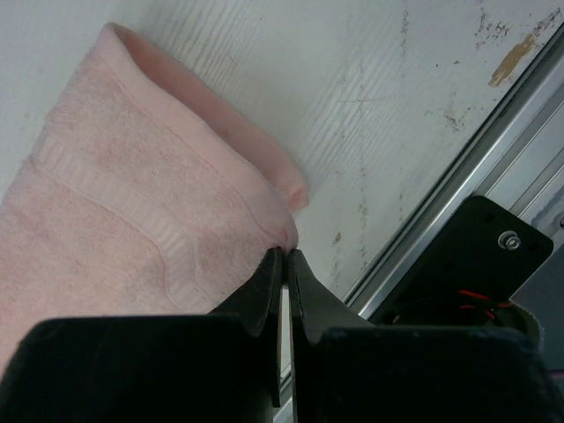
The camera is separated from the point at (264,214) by 17.5 cm.
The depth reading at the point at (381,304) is 24.8 cm.
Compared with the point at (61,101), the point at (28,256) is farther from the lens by 3.6 cm.
